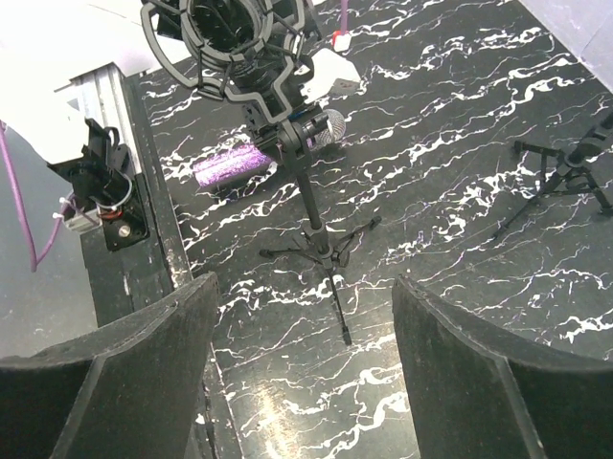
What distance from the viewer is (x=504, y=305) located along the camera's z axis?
0.482m

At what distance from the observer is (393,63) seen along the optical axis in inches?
25.93

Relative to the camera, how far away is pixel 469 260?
0.510 metres

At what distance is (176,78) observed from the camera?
0.732 ft

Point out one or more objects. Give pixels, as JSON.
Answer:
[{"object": "stand", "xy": [319, 247]}]

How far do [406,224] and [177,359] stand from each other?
0.477 meters

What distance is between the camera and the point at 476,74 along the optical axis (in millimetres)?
625

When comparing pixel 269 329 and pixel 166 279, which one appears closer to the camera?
pixel 269 329

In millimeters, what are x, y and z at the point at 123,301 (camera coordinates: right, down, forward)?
(-275, 102, 559)

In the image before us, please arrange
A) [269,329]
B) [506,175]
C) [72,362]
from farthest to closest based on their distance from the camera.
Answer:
1. [506,175]
2. [269,329]
3. [72,362]

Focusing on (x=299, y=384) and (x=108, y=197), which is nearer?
(x=299, y=384)

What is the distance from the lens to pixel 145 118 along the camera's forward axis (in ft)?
2.283

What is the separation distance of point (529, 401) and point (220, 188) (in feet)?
1.907

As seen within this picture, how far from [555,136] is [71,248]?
2.561ft

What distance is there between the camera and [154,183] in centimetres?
63.7

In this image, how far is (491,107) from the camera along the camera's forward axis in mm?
596

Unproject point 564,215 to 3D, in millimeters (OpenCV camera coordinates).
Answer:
(357, -25, 515)

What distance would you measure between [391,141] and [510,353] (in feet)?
1.840
